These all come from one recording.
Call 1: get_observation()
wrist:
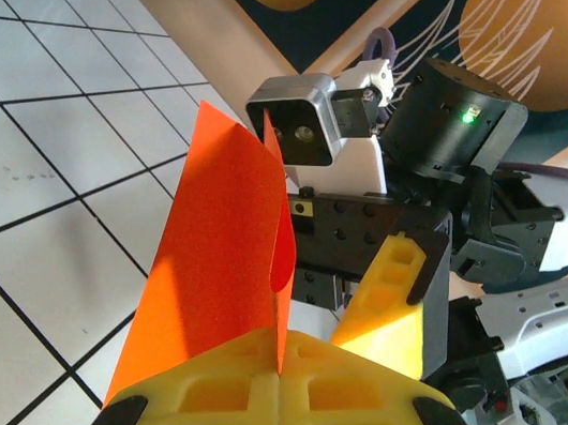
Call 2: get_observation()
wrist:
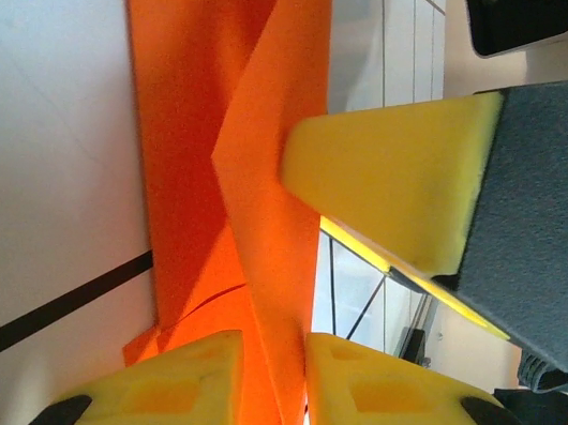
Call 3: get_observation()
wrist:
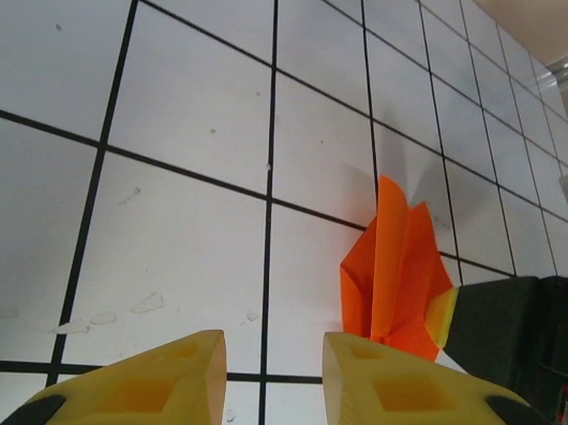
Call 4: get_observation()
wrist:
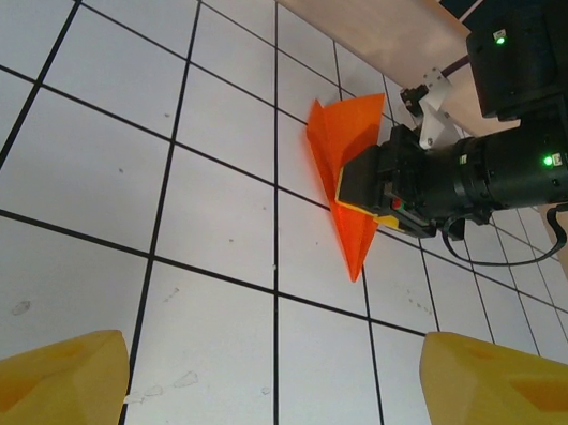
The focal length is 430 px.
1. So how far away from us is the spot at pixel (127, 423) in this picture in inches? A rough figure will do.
9 inches
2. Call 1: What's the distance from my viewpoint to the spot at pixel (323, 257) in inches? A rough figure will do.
9 inches
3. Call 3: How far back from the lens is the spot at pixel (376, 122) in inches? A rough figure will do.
14 inches
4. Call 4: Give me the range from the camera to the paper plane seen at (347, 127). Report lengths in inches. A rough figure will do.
17 inches
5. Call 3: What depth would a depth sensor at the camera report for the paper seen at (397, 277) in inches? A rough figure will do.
11 inches
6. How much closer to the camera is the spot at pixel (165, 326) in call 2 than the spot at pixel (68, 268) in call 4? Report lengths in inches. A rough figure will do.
5 inches
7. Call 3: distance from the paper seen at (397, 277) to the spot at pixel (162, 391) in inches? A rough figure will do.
9 inches
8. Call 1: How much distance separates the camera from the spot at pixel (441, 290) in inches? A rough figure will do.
7 inches
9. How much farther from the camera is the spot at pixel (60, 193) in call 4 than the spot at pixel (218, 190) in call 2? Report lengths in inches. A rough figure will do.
5 inches
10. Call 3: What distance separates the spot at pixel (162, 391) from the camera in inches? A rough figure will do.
3 inches
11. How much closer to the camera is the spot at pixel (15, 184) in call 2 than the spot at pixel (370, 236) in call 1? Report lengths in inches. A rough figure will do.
6 inches
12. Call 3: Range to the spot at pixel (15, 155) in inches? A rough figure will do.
7 inches
